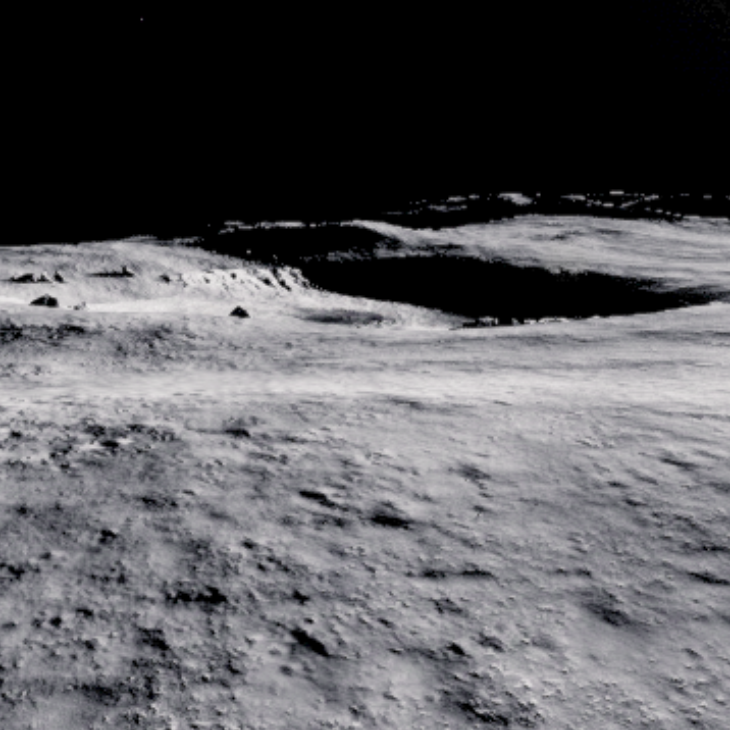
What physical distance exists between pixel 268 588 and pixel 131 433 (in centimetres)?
1143

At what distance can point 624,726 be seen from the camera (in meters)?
6.61

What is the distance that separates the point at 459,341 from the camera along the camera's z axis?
187ft

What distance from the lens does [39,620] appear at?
10306 mm

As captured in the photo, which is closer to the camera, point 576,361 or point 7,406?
point 7,406

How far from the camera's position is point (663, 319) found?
61.7 metres

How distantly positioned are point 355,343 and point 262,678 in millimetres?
51456

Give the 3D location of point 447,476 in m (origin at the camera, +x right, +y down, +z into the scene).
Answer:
(1.96, 2.58, 14.72)

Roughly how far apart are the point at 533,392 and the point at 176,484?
52.2 feet

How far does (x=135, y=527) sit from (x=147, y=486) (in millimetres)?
2262

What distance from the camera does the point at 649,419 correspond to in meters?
18.8

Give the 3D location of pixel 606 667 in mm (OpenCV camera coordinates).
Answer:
(3025, 3797, 7581)

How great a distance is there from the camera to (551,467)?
1467 cm

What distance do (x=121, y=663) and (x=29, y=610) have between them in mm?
2457

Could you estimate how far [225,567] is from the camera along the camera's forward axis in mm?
11327

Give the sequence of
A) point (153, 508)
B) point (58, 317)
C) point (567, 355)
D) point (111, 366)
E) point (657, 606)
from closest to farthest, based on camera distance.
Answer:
point (657, 606)
point (153, 508)
point (567, 355)
point (111, 366)
point (58, 317)

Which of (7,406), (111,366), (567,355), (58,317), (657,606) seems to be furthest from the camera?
(58,317)

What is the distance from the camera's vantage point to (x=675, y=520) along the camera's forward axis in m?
11.3

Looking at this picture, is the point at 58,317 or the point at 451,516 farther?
the point at 58,317

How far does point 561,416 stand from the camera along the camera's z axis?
19.9 meters

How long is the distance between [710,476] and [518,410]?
8314 millimetres

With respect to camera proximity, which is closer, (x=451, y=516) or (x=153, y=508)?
(x=451, y=516)

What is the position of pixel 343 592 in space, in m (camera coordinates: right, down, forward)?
(-0.27, 3.55, 10.11)
